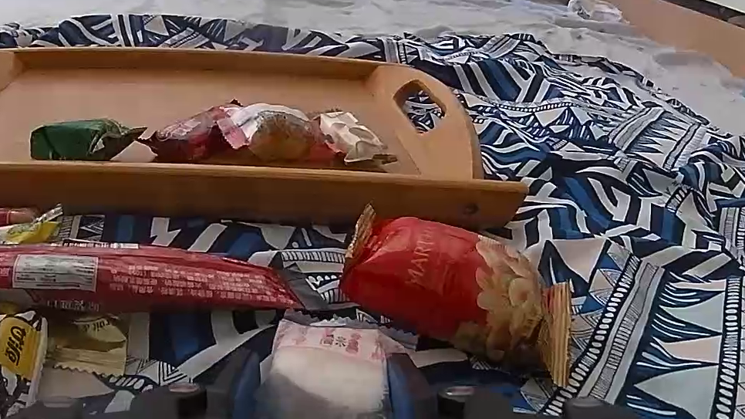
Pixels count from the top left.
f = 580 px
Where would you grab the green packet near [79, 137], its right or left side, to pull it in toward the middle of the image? Right
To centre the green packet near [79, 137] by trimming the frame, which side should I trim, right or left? Right
